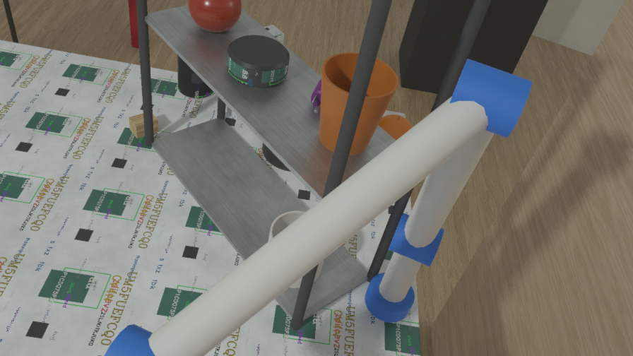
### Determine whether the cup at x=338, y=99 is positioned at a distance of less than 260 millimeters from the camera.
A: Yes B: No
B

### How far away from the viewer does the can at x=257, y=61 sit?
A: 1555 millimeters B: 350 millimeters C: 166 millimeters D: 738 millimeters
D

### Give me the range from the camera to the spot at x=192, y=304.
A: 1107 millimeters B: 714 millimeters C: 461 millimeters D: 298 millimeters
C

